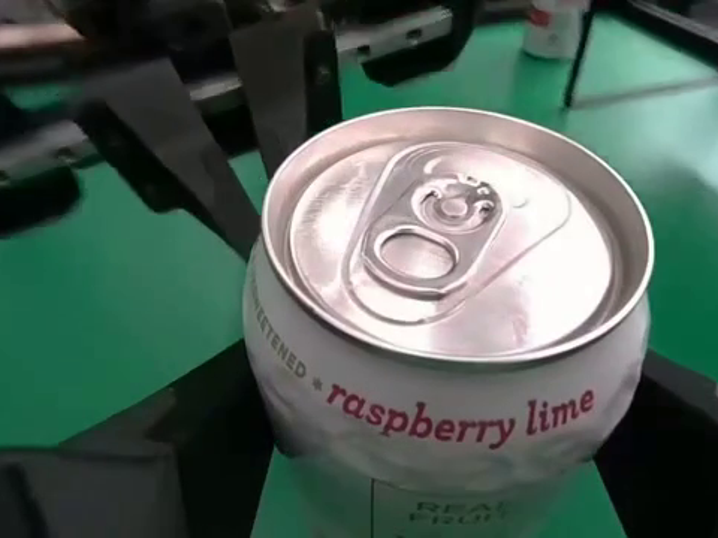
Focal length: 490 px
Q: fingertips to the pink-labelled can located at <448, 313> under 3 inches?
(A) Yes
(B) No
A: A
